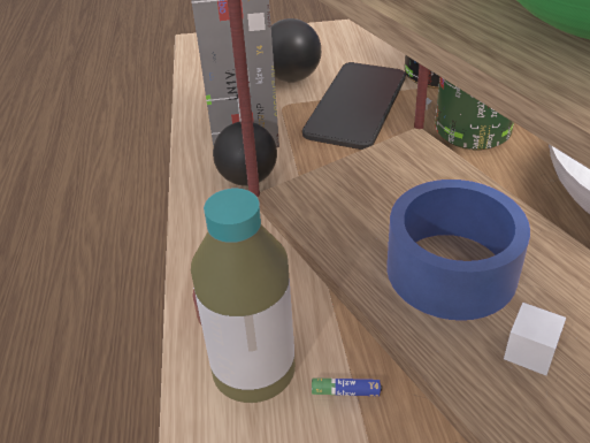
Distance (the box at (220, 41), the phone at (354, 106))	17.1 centimetres
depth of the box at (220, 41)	56.8 centimetres
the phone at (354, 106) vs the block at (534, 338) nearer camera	the block
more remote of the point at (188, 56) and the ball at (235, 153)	the point at (188, 56)
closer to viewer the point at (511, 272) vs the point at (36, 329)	the point at (511, 272)
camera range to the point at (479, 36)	29.7 centimetres
